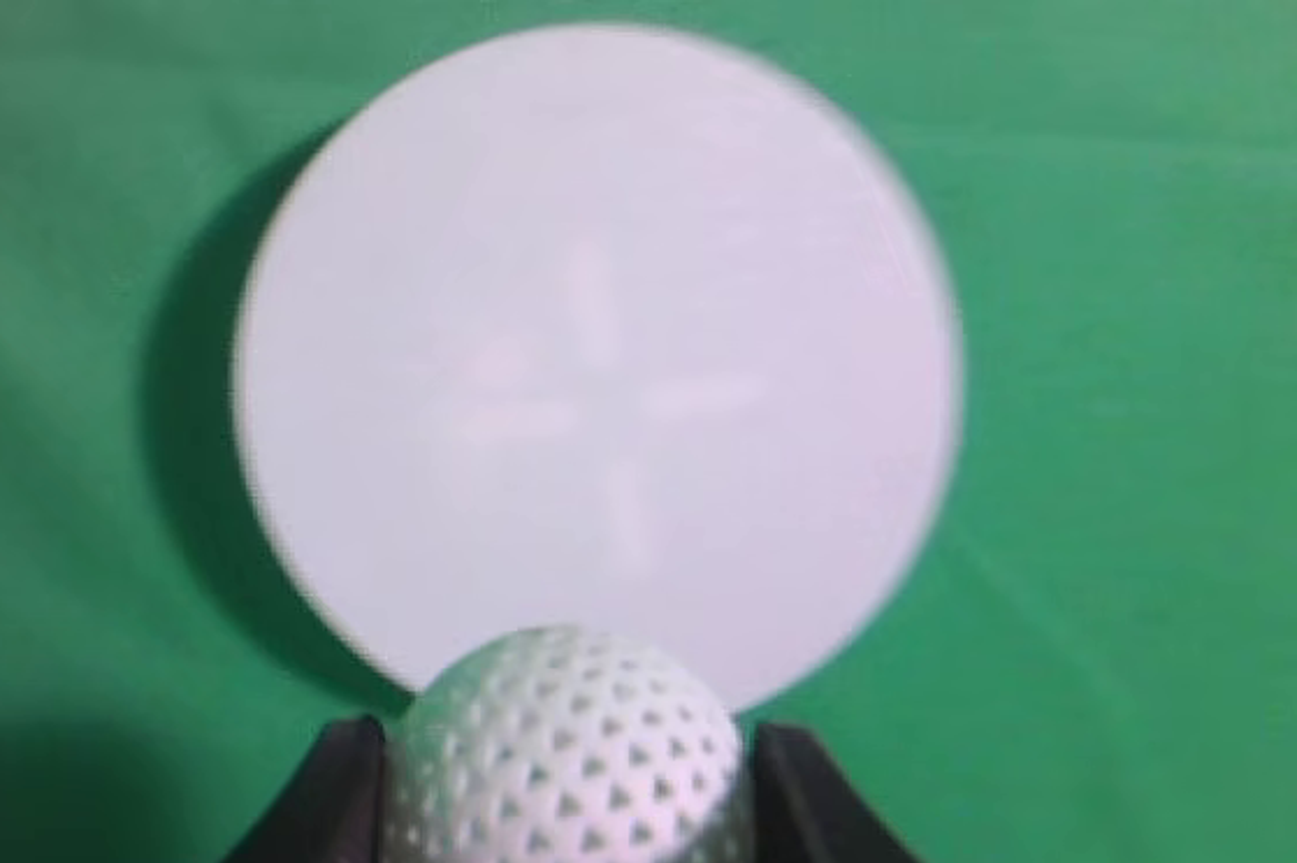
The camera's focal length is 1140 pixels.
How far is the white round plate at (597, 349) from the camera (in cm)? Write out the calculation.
True size: about 12.2 cm
Edge pixels: (237, 342), (959, 383)
Size in the image = sqrt((959 - 237)^2 + (383 - 342)^2) = 723 px
Distance from the camera = focal length * true size / size in the image = 1140 * 12.2 / 723 = 19.2 cm
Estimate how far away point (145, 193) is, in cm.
19.7
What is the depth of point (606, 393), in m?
0.19
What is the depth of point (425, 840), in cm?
10.5
